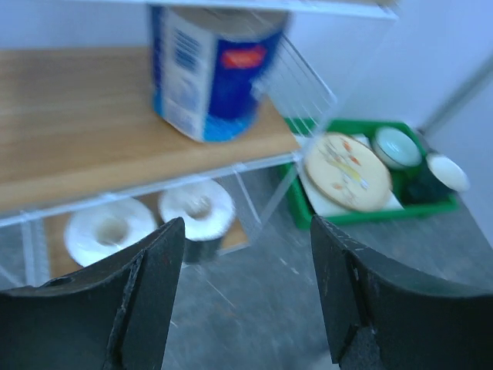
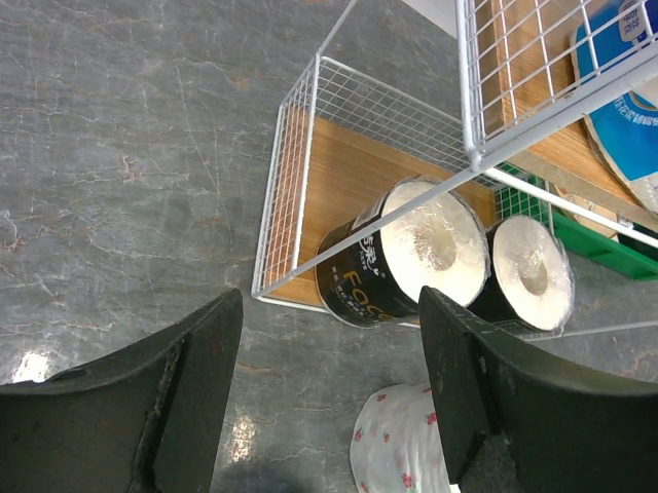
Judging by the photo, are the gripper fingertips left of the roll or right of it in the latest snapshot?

Left

